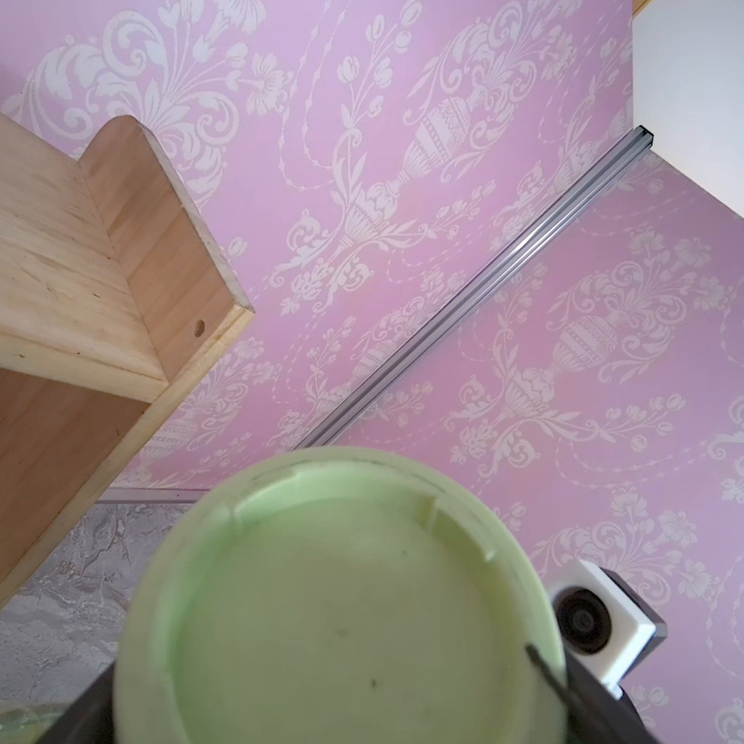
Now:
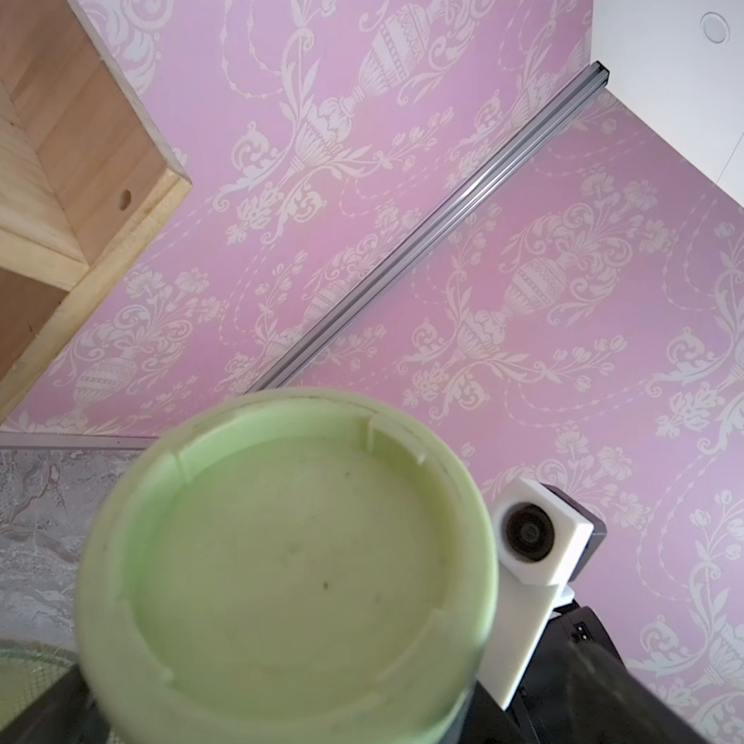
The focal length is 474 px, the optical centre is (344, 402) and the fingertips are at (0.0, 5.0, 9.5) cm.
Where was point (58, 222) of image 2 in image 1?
[144, 345]
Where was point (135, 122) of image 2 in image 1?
[209, 262]
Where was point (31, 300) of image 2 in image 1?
[119, 408]
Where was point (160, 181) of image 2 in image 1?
[229, 314]
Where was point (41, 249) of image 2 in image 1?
[131, 374]
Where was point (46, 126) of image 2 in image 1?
[136, 259]
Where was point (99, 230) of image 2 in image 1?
[177, 352]
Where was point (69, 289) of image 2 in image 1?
[151, 401]
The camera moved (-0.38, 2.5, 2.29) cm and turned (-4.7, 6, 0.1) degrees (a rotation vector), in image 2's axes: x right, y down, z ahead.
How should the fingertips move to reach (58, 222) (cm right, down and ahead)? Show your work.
Same point in image 1: (144, 345)
Lens distortion: small, but non-square pixels can throw off triangulation
Estimated depth ≈ 19.5 cm
Right of the camera ≈ -11.8 cm
Down from the camera ≈ -6.9 cm
From the fingertips = (right, down, depth) − fingertips = (-11.8, -6.9, 19.5) − (0.0, 5.0, 9.5) = (-11.8, -11.9, 10.0) cm
If I closed now, would that point be between the fingertips? no
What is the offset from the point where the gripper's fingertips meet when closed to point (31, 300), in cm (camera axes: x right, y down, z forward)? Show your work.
Same point in image 1: (119, 408)
Lens distortion: small, but non-square pixels can throw off triangulation
Estimated depth ≈ 20.6 cm
Right of the camera ≈ -13.6 cm
Down from the camera ≈ -4.1 cm
From the fingertips = (right, down, depth) − fingertips = (-13.6, -4.1, 20.6) − (0.0, 5.0, 9.5) = (-13.6, -9.1, 11.1) cm
If I closed now, would that point be between the fingertips? no
